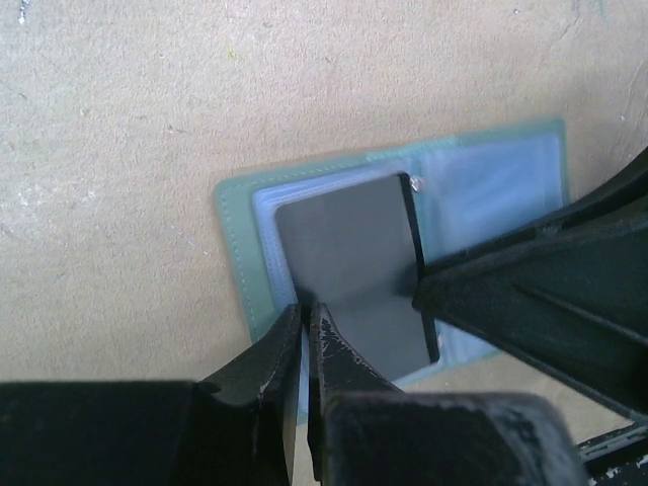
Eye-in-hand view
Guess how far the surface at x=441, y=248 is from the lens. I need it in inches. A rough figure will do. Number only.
7

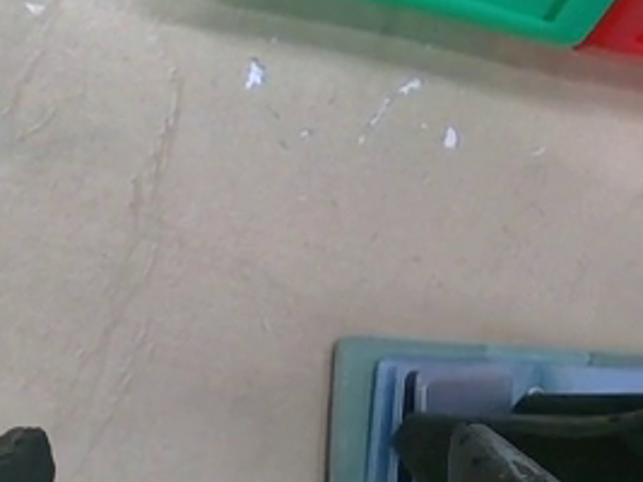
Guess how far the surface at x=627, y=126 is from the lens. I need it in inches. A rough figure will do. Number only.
14

